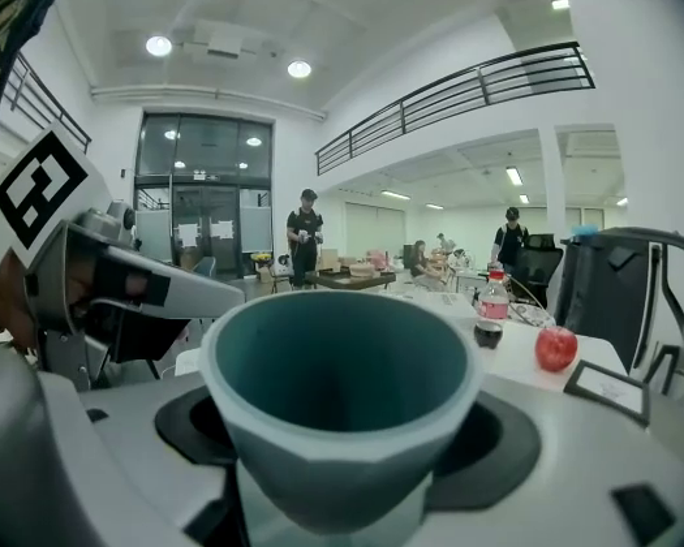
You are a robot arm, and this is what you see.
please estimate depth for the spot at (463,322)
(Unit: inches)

16.2 in

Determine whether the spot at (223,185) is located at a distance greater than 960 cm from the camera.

No

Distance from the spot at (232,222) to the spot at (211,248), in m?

0.876 m

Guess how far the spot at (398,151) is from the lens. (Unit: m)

3.105 m

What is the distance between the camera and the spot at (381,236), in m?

7.055 m

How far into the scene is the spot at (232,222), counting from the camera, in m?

4.734 m

